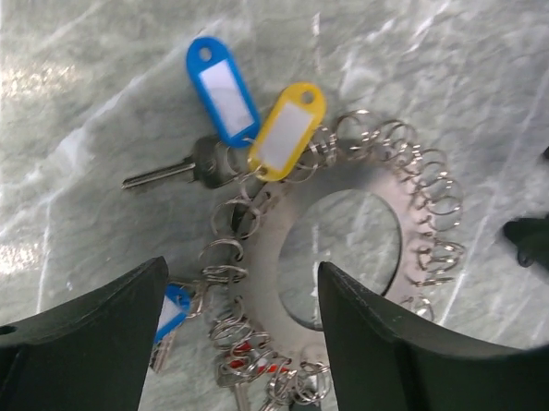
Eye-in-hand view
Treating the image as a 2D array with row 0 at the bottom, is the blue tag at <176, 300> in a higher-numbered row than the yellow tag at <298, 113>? no
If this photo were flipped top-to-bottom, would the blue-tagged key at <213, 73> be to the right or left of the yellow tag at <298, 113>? left
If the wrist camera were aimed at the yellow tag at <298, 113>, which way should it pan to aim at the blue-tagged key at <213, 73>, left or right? left
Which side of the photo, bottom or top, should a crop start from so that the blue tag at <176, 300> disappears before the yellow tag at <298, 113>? bottom
